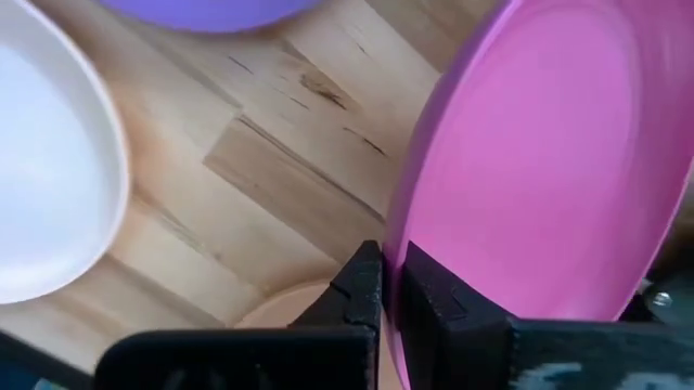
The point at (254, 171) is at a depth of 217mm.
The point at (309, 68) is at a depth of 201mm.
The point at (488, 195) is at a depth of 132mm.
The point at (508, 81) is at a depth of 120mm.
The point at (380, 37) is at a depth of 198mm.
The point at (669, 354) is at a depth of 35mm.
